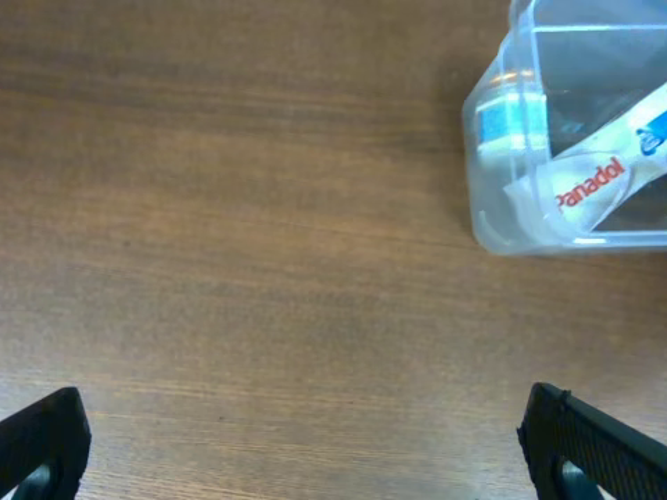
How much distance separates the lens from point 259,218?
288 millimetres

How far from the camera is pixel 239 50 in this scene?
305 millimetres

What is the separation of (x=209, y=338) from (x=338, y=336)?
0.080m

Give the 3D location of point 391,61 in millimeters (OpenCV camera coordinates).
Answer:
(40, -131, 315)

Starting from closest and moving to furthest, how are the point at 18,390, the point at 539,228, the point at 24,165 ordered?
the point at 539,228
the point at 18,390
the point at 24,165

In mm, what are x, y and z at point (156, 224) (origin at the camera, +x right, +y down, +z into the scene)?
(-112, -16, 280)

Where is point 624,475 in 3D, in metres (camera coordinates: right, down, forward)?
(0.043, 0.034, 0.068)

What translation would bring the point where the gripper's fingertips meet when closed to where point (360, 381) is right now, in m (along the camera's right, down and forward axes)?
(0.022, 0.047, 0.184)

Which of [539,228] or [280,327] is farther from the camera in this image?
[280,327]

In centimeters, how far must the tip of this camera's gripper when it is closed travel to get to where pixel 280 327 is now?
18.6

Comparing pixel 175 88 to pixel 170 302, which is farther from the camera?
pixel 175 88

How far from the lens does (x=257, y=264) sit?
0.283 meters

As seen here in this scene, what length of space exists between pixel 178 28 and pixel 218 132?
0.081m

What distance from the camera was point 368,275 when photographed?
0.951ft

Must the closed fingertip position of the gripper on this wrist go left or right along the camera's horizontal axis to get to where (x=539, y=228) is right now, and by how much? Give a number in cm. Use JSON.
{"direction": "right", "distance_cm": 10.4}

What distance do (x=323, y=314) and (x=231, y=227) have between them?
80 mm

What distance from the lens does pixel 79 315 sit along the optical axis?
26.6 centimetres

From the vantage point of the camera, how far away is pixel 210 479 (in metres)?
0.260

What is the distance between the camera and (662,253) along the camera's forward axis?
315mm

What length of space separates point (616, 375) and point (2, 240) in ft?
1.307

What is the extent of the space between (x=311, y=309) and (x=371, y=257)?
51 millimetres

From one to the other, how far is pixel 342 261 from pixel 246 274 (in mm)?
61

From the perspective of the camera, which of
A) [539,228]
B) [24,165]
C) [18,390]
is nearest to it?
[539,228]

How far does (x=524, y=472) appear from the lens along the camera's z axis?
0.281m

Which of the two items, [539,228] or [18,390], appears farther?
[18,390]

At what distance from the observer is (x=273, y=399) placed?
0.272m

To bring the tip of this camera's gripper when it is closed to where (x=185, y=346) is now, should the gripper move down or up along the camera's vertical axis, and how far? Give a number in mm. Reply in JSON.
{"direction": "down", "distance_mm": 25}
